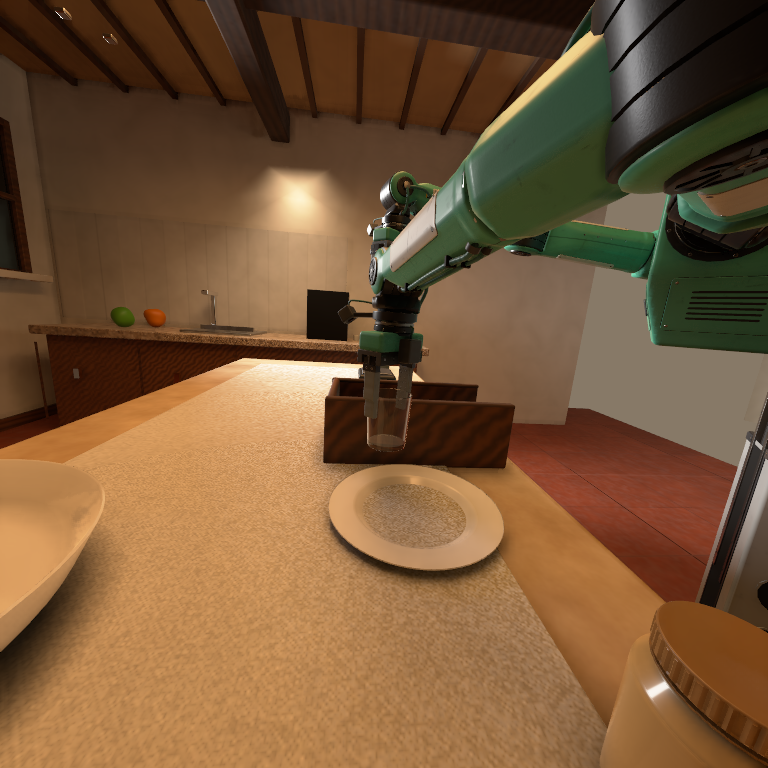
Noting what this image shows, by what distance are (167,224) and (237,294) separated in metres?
0.888

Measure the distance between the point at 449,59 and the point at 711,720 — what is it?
10.991 ft

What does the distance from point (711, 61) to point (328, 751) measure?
1.313 feet

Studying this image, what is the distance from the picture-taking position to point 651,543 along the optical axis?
1784mm

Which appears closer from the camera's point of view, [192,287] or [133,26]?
[133,26]

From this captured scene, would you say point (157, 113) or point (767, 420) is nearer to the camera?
point (767, 420)

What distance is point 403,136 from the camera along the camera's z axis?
3096mm

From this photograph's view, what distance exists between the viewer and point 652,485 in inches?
97.81

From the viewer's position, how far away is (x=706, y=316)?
498 mm

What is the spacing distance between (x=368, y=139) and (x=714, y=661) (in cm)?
388.6

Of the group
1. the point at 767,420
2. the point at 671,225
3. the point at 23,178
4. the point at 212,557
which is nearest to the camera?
the point at 212,557

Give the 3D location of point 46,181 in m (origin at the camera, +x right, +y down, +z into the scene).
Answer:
(-3.139, -1.884, 2.902)

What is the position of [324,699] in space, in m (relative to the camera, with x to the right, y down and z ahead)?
(-0.045, 0.240, 0.237)

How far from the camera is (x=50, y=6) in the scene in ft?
6.872

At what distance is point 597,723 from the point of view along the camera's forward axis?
234mm

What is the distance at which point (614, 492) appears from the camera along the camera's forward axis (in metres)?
2.333

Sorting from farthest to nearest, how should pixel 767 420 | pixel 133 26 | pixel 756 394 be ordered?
pixel 756 394 → pixel 133 26 → pixel 767 420

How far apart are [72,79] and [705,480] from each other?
21.167 feet

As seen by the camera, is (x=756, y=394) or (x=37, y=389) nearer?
(x=37, y=389)

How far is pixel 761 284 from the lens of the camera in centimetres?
44.7

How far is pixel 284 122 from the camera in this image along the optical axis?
2779 millimetres

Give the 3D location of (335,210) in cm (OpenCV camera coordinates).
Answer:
(-49.4, -176.8, 317.9)

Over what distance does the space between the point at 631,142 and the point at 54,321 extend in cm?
451.3
